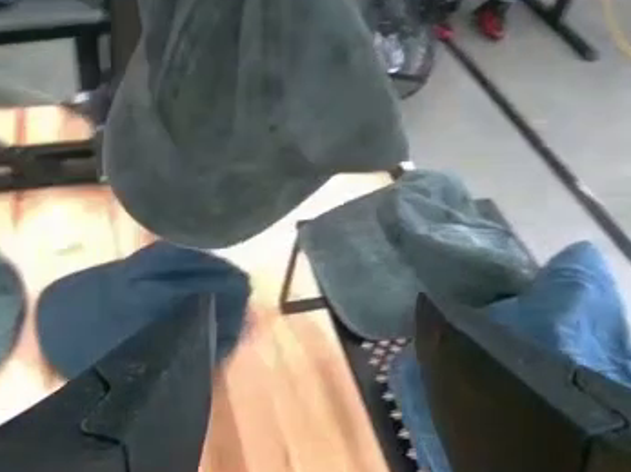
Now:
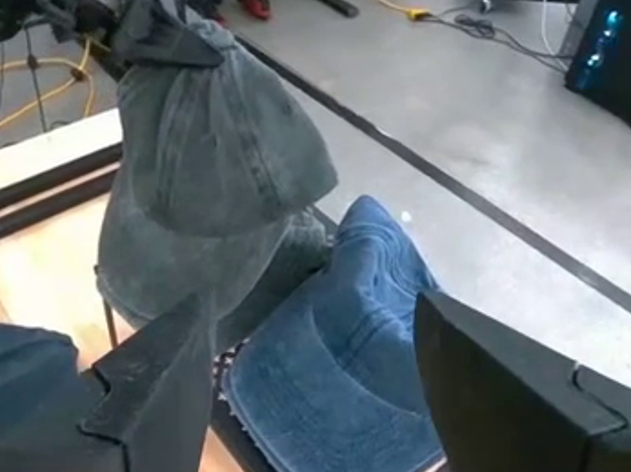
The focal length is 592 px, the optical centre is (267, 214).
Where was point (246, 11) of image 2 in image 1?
[478, 27]
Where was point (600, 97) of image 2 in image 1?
out of view
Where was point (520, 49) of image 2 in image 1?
out of view
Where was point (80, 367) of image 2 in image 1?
[247, 305]
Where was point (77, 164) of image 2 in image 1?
hidden
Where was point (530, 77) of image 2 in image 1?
out of view
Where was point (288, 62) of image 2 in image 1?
[505, 89]
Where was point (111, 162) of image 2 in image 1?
hidden
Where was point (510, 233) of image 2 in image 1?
out of view
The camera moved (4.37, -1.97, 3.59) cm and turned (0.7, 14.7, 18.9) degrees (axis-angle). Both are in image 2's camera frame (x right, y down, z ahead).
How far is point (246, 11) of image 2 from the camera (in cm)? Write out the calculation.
In image 1: (478, 27)
Lens distortion: small
Corrected for the turn = (478, 27) rotated by (-0.7, -14.7, -18.9) degrees = (254, 11)
Disparity in x = 254 - 246 = 8 px, too small to triangulate
Estimated depth ≈ 315.8 cm
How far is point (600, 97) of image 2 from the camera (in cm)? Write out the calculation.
In image 1: out of view, so can't triangulate
Estimated depth ≈ 260.9 cm
